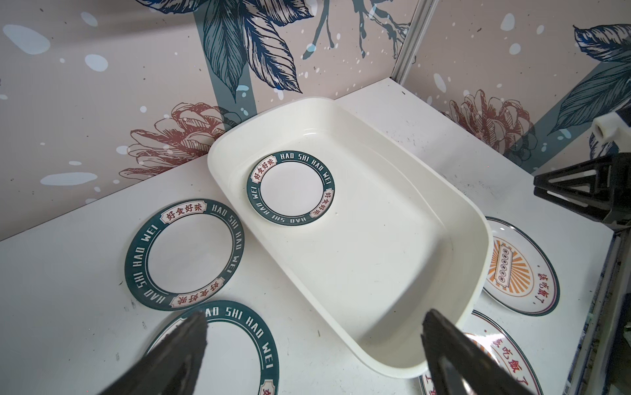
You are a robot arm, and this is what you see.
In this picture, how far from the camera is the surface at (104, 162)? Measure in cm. 40.3 centimeters
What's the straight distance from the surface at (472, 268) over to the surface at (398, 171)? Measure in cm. 21.0 centimeters
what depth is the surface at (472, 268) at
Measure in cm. 35.4 centimeters
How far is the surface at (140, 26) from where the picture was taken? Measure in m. 0.326 meters
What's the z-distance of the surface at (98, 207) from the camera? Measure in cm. 40.8 centimeters
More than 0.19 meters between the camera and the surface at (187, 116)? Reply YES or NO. YES
